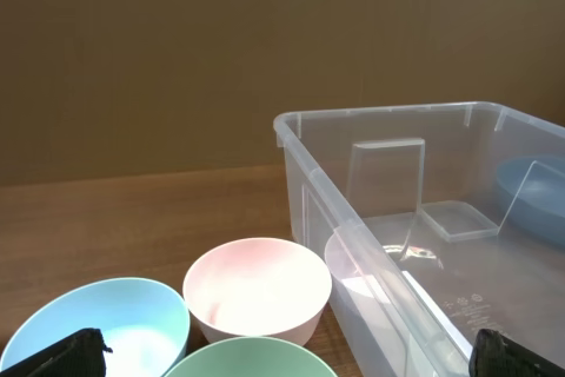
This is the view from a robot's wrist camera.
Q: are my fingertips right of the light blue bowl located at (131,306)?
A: Yes.
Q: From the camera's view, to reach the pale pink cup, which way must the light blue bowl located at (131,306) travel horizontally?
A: Right.
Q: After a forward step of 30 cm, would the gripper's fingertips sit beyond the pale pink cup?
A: Yes.
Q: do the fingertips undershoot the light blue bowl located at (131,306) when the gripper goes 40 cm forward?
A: No.
